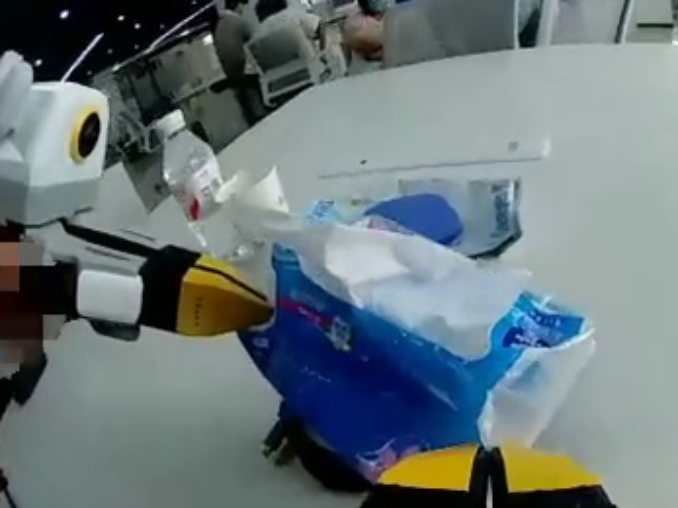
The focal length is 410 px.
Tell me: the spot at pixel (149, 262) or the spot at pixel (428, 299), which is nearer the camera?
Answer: the spot at pixel (428, 299)
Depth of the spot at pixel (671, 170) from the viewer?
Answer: about 11.8 inches
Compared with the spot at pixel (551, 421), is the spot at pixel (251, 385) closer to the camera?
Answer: no
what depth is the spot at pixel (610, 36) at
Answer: about 39.7 inches
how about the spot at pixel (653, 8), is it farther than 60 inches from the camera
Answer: yes
